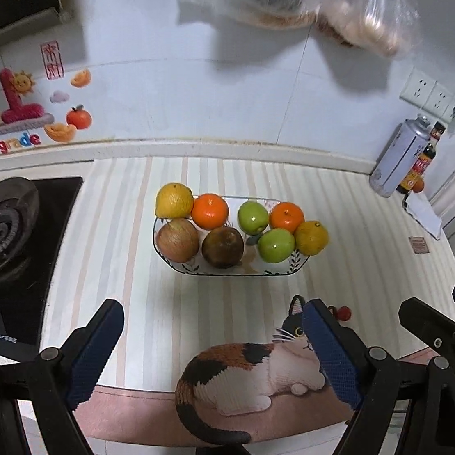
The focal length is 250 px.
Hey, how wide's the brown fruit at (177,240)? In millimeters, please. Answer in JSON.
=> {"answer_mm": 65}
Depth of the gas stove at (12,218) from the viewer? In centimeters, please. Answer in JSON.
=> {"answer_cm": 40.2}
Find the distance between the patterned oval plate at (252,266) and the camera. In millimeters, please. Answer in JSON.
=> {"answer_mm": 413}
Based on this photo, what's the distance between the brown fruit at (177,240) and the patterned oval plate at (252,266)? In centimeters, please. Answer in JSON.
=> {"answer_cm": 13.5}
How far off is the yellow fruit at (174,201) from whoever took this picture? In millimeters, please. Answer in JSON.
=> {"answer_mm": 393}
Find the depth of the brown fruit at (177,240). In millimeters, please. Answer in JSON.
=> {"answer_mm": 365}
